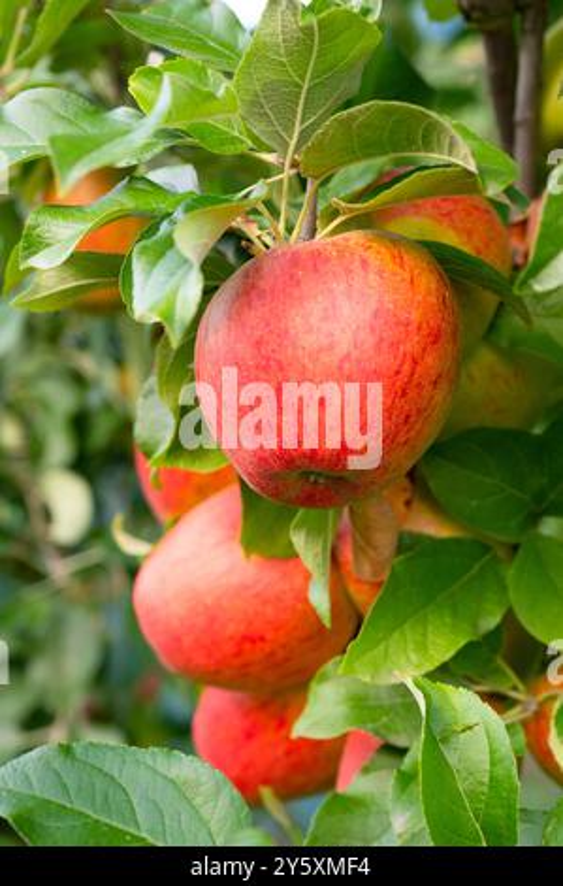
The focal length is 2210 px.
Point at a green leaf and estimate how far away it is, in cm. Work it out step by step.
Pixel: (385, 140)
Opposite edges: (305, 147), (460, 136)
Size in the image = sqrt((460 - 305)^2 + (147 - 136)^2) = 155 px
Actual size ≈ 4.3 cm
Distance = focal length * actual size / size in the image = 2210 * 4.3 / 155 = 61.3 cm
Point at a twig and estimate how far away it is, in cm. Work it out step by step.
Pixel: (307, 213)
Opposite edges: (302, 242), (313, 180)
Size in the image = sqrt((313 - 302)^2 + (242 - 180)^2) = 63 px
Actual size ≈ 1.8 cm
Distance = focal length * actual size / size in the image = 2210 * 1.8 / 63 = 63.1 cm
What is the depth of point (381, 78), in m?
0.798
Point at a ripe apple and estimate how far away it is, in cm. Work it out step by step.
Pixel: (339, 349)
Opposite edges: (257, 491), (405, 240)
Size in the image = sqrt((405 - 257)^2 + (491 - 240)^2) = 291 px
Actual size ≈ 8.0 cm
Distance = focal length * actual size / size in the image = 2210 * 8.0 / 291 = 60.8 cm
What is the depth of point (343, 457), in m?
0.611
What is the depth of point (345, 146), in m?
0.617
